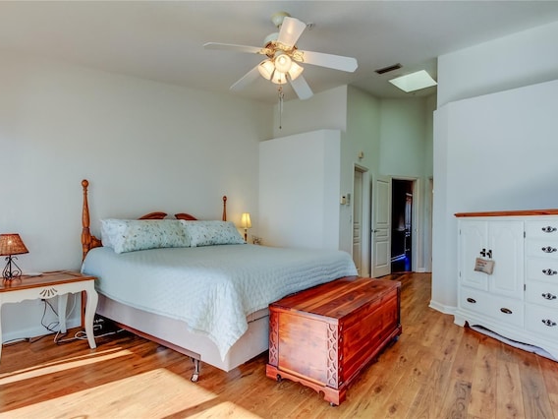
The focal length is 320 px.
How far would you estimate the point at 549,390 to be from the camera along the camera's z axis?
2116 mm

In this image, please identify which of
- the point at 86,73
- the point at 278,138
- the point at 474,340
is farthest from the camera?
the point at 278,138

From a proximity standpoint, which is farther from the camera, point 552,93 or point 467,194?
point 467,194

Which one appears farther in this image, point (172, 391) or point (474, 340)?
point (474, 340)

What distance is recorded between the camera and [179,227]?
12.6ft

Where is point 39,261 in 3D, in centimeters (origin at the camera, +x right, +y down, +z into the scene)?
(-239, 51, 325)

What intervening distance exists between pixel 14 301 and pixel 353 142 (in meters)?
4.41

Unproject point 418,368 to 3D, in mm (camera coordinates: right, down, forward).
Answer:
(1060, 1201, 2430)

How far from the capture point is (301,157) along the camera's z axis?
490cm

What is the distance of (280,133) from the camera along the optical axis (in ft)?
18.5

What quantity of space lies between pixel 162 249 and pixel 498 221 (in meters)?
3.32

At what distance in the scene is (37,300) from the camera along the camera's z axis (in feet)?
10.6

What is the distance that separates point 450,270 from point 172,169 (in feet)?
12.1

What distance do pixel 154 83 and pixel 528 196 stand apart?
4416mm

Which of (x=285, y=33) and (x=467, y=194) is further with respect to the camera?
(x=467, y=194)

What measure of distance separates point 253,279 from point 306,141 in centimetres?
302

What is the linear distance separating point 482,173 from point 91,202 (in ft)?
14.1

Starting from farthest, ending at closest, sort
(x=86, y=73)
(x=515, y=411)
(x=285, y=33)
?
(x=86, y=73)
(x=285, y=33)
(x=515, y=411)

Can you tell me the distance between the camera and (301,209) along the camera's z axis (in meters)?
4.89

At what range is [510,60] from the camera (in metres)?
3.38

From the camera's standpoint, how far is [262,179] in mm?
5383

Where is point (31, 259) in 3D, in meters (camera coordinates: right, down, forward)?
(-2.43, 0.49, 3.21)

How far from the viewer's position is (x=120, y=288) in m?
2.83
